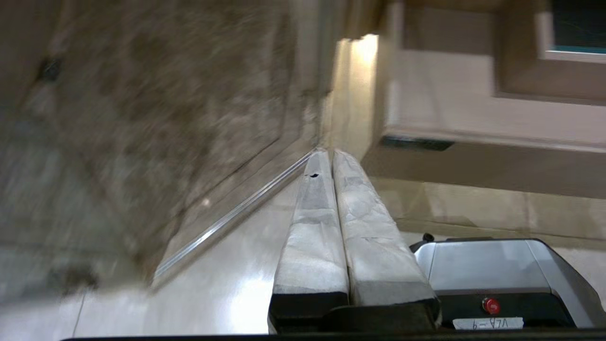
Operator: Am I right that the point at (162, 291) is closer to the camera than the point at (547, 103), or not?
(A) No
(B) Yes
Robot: (A) No
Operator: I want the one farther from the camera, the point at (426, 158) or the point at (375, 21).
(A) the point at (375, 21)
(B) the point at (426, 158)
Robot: (A) the point at (375, 21)
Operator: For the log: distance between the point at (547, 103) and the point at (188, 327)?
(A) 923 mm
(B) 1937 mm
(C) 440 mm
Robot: (A) 923 mm
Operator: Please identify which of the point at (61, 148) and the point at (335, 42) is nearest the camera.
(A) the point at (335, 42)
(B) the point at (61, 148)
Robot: (A) the point at (335, 42)
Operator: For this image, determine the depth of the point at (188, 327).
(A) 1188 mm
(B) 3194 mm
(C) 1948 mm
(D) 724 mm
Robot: (D) 724 mm
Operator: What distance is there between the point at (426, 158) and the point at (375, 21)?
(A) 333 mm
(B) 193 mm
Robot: (A) 333 mm
